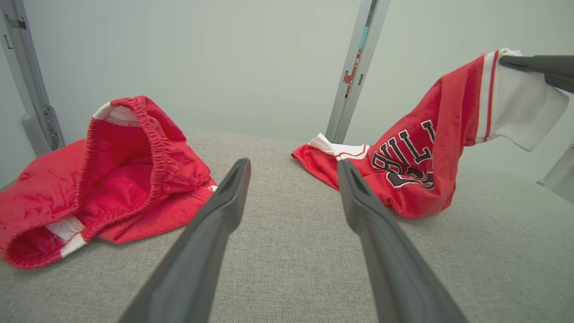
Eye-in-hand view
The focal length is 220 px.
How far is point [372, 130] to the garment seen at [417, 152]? roughly 52.8 cm
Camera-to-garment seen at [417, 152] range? roughly 30.2 cm
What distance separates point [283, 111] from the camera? roughly 76.3 cm
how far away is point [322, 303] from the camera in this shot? roughly 19.5 cm
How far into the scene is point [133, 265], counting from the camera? roughly 19.5 cm
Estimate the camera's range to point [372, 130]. roughly 80.5 cm
